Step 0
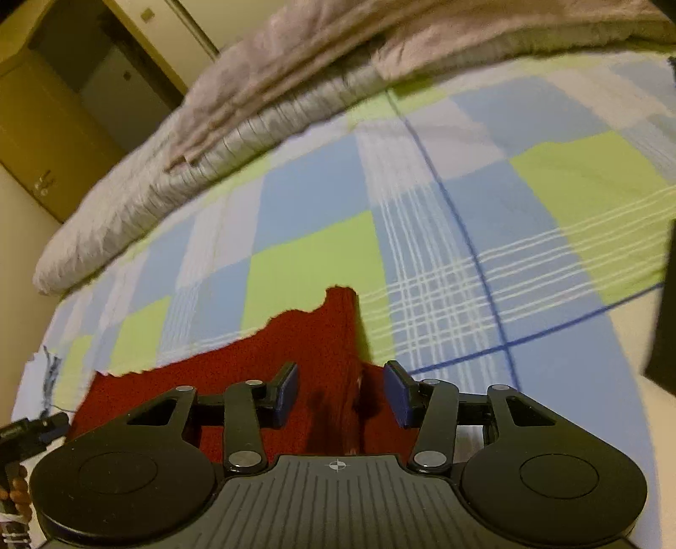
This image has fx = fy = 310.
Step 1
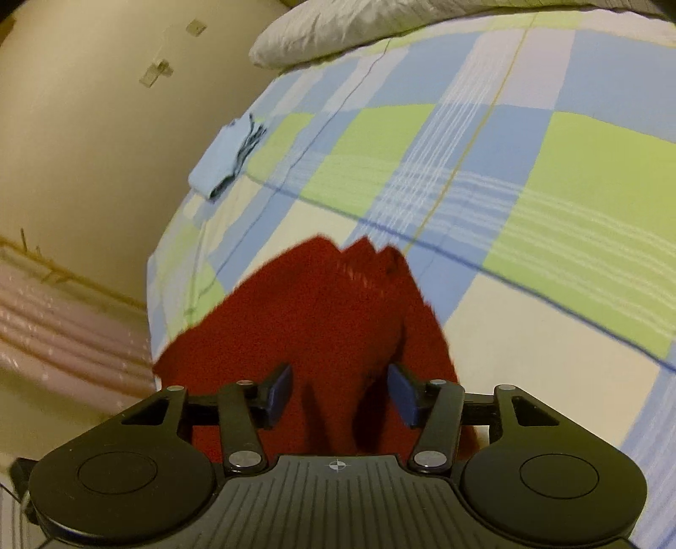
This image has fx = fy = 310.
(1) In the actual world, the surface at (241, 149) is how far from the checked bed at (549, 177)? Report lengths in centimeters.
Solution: 65.0 centimetres
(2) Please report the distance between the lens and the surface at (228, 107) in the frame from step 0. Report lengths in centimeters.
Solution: 46.4 centimetres
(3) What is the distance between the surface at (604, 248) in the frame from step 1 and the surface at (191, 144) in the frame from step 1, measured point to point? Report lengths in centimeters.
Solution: 186.3 centimetres
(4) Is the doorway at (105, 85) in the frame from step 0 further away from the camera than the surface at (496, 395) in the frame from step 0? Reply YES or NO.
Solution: YES
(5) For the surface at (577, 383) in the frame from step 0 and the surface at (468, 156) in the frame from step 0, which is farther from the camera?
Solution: the surface at (468, 156) in the frame from step 0
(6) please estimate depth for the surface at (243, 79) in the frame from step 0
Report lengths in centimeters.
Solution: 44.6 centimetres
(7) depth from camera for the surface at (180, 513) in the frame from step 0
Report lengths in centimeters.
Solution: 3.8 centimetres
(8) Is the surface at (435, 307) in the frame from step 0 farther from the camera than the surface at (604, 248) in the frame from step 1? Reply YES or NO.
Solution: YES
